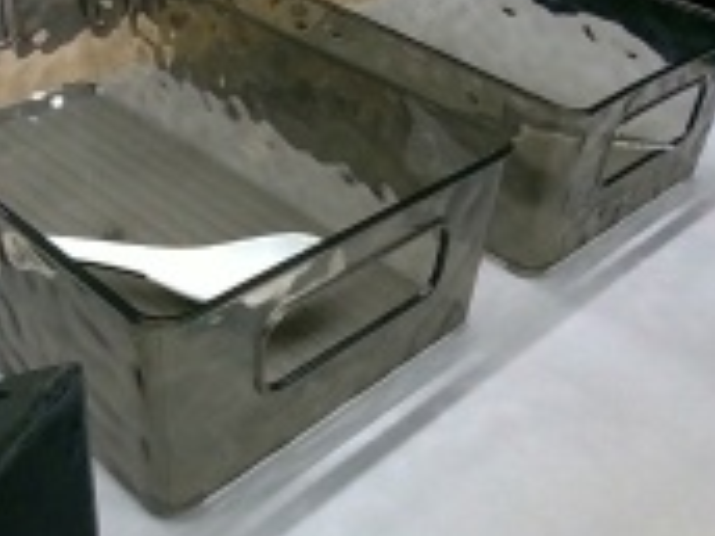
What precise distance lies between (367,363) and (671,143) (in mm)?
205

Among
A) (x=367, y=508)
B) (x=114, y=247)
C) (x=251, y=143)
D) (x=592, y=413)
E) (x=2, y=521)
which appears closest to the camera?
(x=2, y=521)

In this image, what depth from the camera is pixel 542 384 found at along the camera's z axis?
0.328 m

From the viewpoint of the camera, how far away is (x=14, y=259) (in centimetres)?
25.6

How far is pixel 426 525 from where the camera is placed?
269 mm

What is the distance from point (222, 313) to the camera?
0.748ft

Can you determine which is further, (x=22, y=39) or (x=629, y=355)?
(x=22, y=39)

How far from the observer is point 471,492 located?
0.926 feet

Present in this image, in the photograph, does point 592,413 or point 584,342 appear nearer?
point 592,413

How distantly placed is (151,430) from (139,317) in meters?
0.038

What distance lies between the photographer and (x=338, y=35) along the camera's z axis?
403 mm

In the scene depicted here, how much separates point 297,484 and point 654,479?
0.388 feet

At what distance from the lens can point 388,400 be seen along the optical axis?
0.313m

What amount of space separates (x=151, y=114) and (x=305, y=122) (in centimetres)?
11.0

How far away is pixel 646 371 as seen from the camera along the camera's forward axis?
0.339 m

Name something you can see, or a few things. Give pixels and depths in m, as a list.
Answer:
- white spoon [172,259]: 0.339 m

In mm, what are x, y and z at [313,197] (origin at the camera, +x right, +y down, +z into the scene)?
(-19, -30, 392)

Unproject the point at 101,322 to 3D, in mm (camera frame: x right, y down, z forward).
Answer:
(-65, 14, 231)
